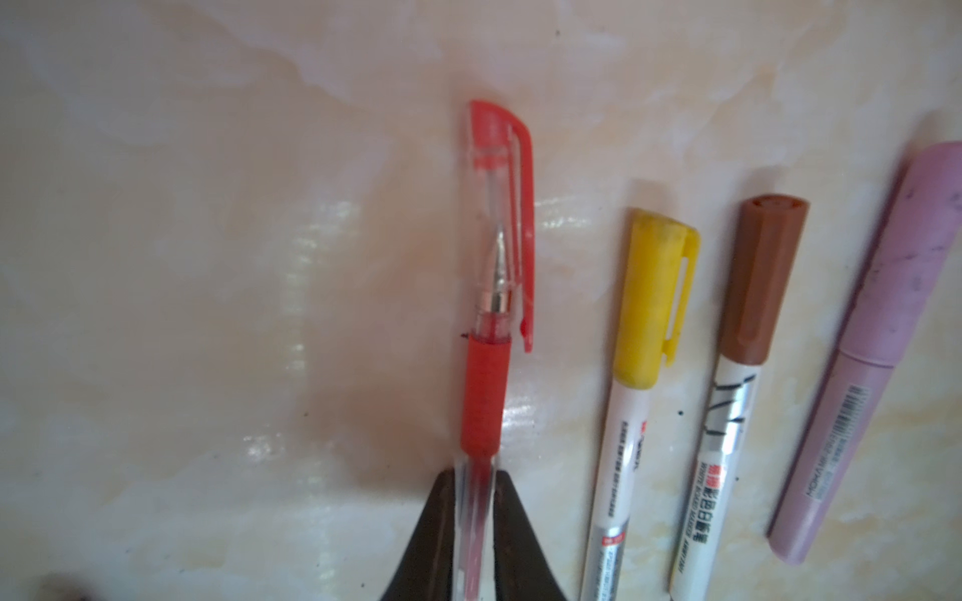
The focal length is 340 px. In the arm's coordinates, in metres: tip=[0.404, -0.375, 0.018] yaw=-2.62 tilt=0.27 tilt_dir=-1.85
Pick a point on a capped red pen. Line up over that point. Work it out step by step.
Capped red pen: pixel (486, 396)
Where the gripper would land: (470, 488)
Offset right in the image: about 0.004 m
Offset up in the image: about 0.028 m
Image right, in the arm's axes = (cos(yaw), sin(yaw)) = (cos(-2.62), sin(-2.62)) = (-0.867, -0.498)
Image up, in the arm's axes = (-sin(yaw), cos(yaw)) = (0.498, -0.867)
Move = offset right * image right + offset up * image up = 0.004 * (-0.867, -0.498) + 0.028 * (0.498, -0.867) = (0.010, -0.026) m
New position = tip + move = (0.404, -0.375) + (0.010, -0.026) = (0.414, -0.401) m
Length of the move = sqrt(0.010^2 + (-0.026)^2) = 0.028 m
Lined up before moving (within 0.02 m)? 0.028 >= 0.02, so no
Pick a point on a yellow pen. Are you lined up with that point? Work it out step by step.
Yellow pen: pixel (627, 416)
Where the gripper would land: (470, 488)
Offset right in the image: about 0.042 m
Offset up in the image: about 0.019 m
Image right, in the arm's axes = (cos(yaw), sin(yaw)) = (cos(-2.62), sin(-2.62)) = (-0.867, -0.498)
Image up, in the arm's axes = (-sin(yaw), cos(yaw)) = (0.498, -0.867)
Move = offset right * image right + offset up * image up = 0.042 * (-0.867, -0.498) + 0.019 * (0.498, -0.867) = (-0.027, -0.037) m
New position = tip + move = (0.404, -0.375) + (-0.027, -0.037) = (0.377, -0.412) m
Length of the move = sqrt((-0.027)^2 + (-0.037)^2) = 0.046 m
Lined up (within 0.02 m)? 0.046 >= 0.02, so no
